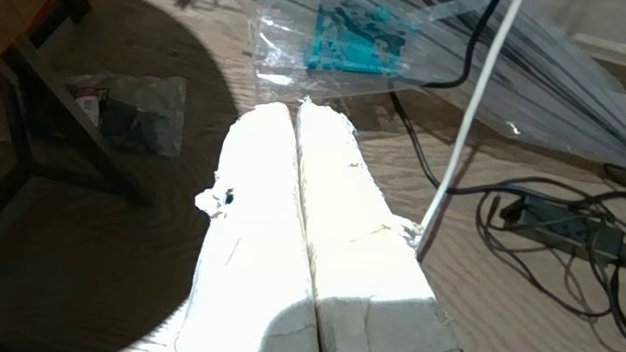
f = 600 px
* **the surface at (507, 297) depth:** 0.695 meters
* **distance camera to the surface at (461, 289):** 0.693 meters
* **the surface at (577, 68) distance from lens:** 0.602 meters
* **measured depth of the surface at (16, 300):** 0.645 meters
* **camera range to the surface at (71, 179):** 0.666 meters
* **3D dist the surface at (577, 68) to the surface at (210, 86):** 0.411 meters
